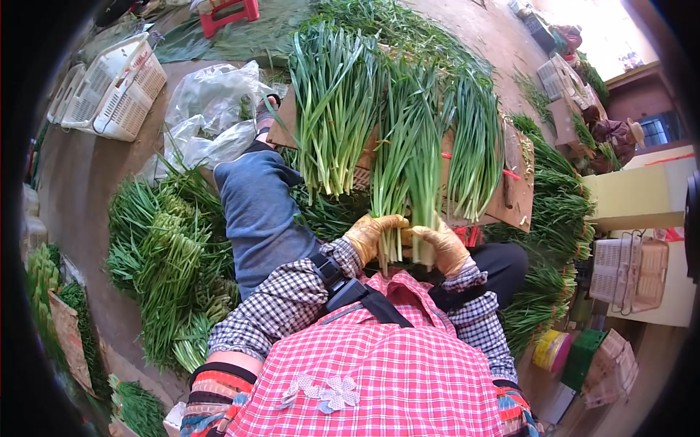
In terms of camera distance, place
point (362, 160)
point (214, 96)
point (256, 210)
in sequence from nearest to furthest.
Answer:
1. point (256, 210)
2. point (362, 160)
3. point (214, 96)

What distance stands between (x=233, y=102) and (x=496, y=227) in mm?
1313

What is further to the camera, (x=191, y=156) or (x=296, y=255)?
(x=191, y=156)

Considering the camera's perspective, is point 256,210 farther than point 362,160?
No

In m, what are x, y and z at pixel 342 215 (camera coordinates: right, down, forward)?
(-0.048, -0.032, 0.578)

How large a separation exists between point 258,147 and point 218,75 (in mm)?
494

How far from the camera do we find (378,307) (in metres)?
0.298

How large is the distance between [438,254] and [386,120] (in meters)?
0.299

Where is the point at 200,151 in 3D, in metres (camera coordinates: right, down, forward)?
(-0.526, -0.250, 0.561)

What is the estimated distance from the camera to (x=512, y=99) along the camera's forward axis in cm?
114.6

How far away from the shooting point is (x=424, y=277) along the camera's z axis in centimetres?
70.3

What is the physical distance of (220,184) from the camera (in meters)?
0.350

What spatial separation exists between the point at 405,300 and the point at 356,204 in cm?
25.9

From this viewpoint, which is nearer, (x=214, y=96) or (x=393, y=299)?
(x=393, y=299)

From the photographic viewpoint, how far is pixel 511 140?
1.817 feet

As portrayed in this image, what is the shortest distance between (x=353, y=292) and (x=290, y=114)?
0.366 metres

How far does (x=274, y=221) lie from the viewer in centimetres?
34.9

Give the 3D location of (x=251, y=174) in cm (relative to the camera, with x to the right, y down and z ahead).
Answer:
(-17.8, -8.6, 32.6)

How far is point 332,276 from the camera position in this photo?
1.106 ft

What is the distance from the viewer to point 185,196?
1.944 ft

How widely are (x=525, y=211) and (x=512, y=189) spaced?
131 mm

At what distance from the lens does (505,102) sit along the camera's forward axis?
44.83 inches

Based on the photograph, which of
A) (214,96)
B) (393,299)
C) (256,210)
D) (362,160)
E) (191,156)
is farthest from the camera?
(214,96)
